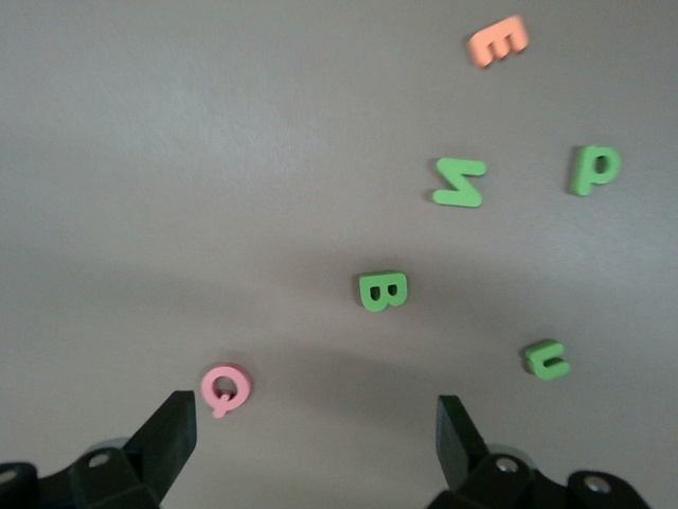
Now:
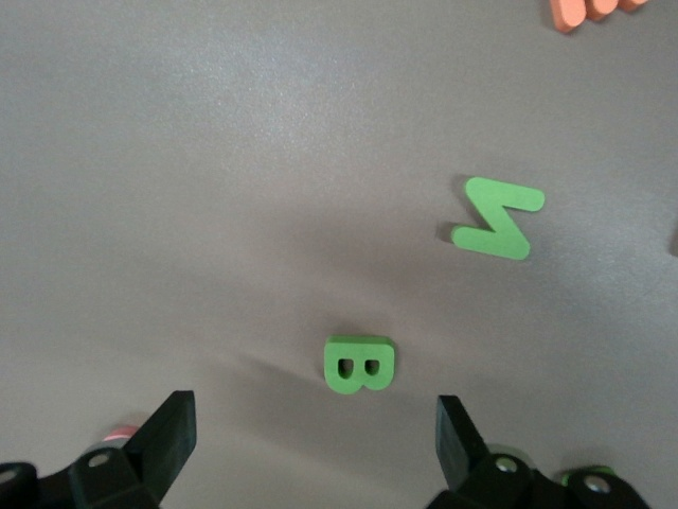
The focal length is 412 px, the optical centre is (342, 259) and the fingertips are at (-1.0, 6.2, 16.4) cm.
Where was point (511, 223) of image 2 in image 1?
[468, 184]
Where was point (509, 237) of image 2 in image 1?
[468, 192]
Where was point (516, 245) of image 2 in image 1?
[473, 197]
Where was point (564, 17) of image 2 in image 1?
[480, 60]
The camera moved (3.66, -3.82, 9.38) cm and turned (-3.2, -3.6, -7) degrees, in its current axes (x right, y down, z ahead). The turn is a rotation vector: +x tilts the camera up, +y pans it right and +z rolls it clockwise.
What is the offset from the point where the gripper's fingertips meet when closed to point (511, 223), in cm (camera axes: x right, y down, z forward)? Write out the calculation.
In image 1: (468, 184)
Lens distortion: small
With the camera's turn undone = (468, 184) rotated by (3.2, 3.6, 7) degrees = (508, 176)
Shift in y = 176 − 223 = -47 px
Pixels from centre = 176 − 259 = -83 px
Depth = (focal length × move down − pixels from centre × move ahead) ÷ shift = (412 × (-3.82) − (-83) × 9.38) ÷ (-47) = (-1573.84 − (-778.54)) ÷ (-47) = -795.3 ÷ (-47) = 16.9 cm
Right of the camera = (x − centre x) × depth ÷ focal length = (511 − 342) × 16.9 ÷ 412 = 6.9 cm
Down from the camera = (y − centre y) × depth ÷ focal length = (223 − 259) × 16.9 ÷ 412 = -1.5 cm
From the fingertips = (right, down, depth) − fingertips = (6.9, -1.5, 16.9) − (-1.0, 6.2, 16.4) = (7.9, -7.7, 0.5) cm
If I closed now, would that point be between the fingertips? no
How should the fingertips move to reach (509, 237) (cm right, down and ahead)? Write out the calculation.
In image 1: (468, 192)
Lens distortion: small
With the camera's turn undone = (468, 192) rotated by (3.2, 3.6, 7) degrees = (507, 184)
Shift in y = 184 − 237 = -53 px
Pixels from centre = 184 − 259 = -75 px
Depth = (focal length × move down − pixels from centre × move ahead) ÷ shift = (412 × (-3.82) − (-75) × 9.38) ÷ (-53) = (-1573.84 − (-703.5)) ÷ (-53) = -870.34 ÷ (-53) = 16.4 cm
Right of the camera = (x − centre x) × depth ÷ focal length = (509 − 342) × 16.4 ÷ 412 = 6.6 cm
Down from the camera = (y − centre y) × depth ÷ focal length = (237 − 259) × 16.4 ÷ 412 = -0.9 cm
From the fingertips = (right, down, depth) − fingertips = (6.6, -0.9, 16.4) − (-1.0, 6.2, 16.4) = (7.6, -7.1, 0.0) cm
If I closed now, would that point be between the fingertips? no
